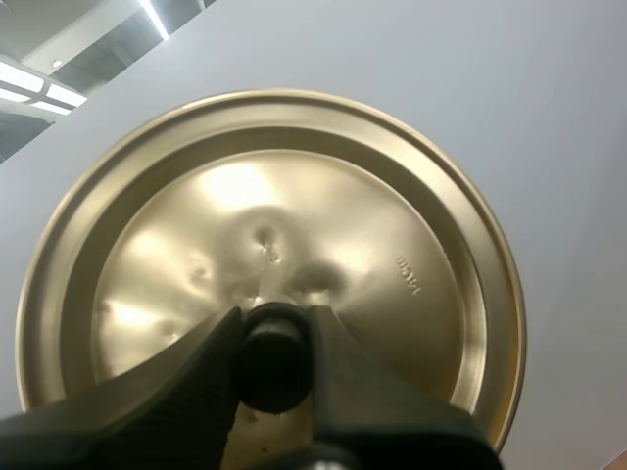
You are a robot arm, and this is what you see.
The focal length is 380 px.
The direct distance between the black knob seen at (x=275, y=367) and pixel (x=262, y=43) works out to thirty-one centimetres.
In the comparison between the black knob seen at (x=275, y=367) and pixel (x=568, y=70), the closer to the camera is the black knob seen at (x=275, y=367).
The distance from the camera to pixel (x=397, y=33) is thirty-six centimetres.
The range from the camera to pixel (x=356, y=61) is thirty-six centimetres.
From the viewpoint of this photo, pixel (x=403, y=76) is thirty-seven centimetres away.
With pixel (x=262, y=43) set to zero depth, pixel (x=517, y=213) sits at ten centimetres.
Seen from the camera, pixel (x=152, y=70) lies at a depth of thirty-three centimetres.
